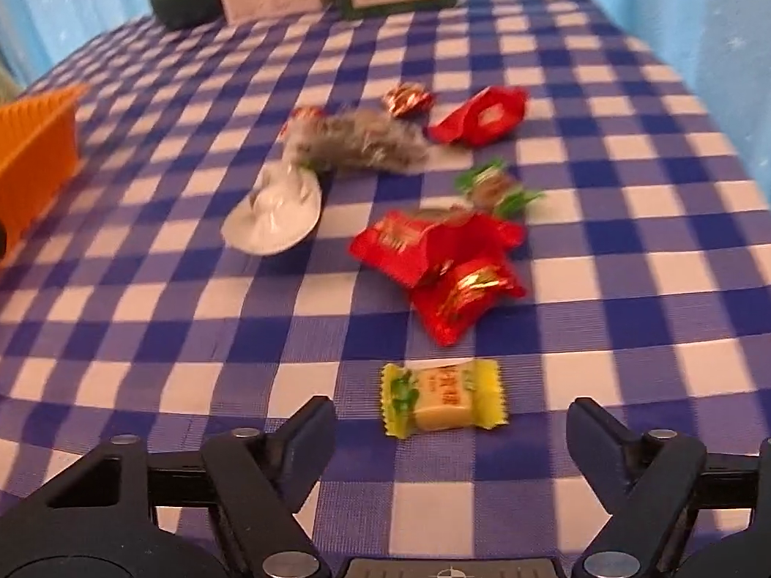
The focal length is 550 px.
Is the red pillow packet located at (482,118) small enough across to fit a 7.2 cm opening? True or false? True
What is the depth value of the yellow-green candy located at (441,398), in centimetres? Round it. Roughly 20 cm.
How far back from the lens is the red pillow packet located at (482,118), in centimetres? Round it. About 33 cm.
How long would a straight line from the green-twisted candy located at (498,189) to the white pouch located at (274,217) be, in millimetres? approx 114 mm
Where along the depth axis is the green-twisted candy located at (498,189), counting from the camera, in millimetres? Roughly 279 mm.
